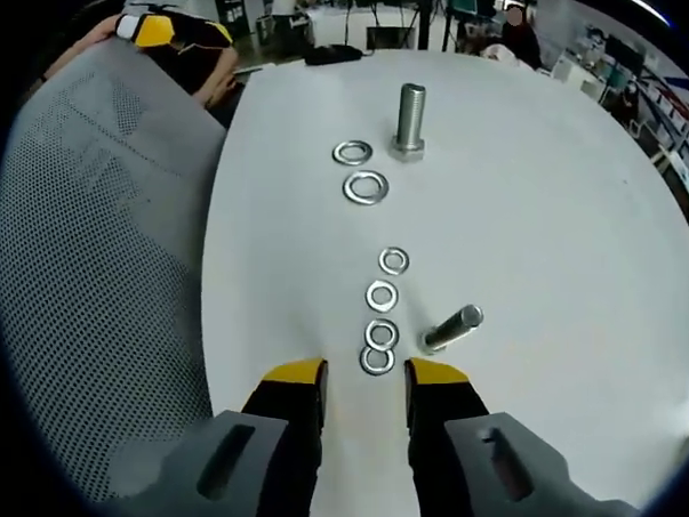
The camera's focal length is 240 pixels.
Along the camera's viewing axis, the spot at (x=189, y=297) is 173 millimetres out.
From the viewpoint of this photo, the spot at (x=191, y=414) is 119 millimetres away.
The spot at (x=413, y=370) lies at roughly 94 millimetres from the camera.
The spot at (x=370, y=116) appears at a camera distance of 235 millimetres.
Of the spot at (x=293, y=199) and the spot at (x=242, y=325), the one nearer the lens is the spot at (x=242, y=325).
